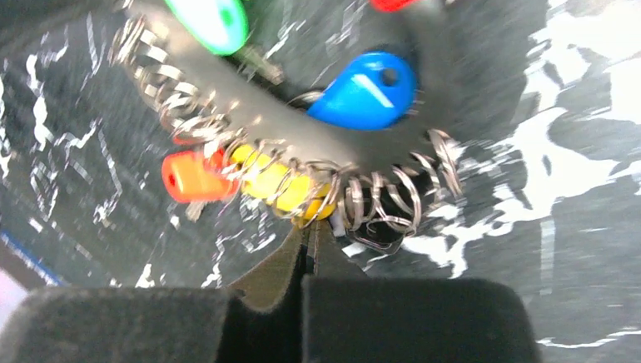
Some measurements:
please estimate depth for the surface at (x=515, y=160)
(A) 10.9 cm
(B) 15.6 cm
(A) 10.9 cm
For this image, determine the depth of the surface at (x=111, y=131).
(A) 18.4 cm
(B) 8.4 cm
(A) 18.4 cm
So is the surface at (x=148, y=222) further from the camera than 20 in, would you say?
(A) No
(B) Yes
(A) No
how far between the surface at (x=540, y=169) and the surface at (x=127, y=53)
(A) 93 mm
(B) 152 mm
(B) 152 mm
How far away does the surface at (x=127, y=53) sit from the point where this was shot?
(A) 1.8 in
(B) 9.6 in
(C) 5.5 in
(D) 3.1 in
(C) 5.5 in
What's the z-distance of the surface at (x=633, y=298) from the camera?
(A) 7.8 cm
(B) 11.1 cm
(B) 11.1 cm
